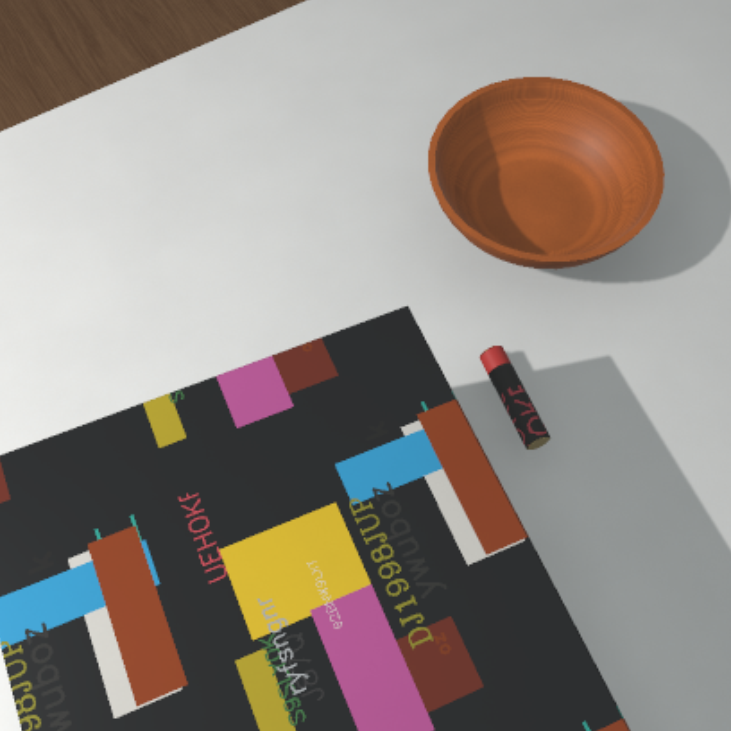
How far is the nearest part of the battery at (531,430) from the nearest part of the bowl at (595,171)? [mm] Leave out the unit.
34
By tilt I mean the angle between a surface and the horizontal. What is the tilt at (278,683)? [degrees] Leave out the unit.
0
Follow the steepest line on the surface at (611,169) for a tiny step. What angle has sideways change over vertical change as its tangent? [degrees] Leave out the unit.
43
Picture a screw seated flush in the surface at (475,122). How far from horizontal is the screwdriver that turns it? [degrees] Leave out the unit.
29
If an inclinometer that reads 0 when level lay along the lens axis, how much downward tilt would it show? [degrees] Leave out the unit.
61
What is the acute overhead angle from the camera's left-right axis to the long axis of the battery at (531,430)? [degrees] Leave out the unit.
68
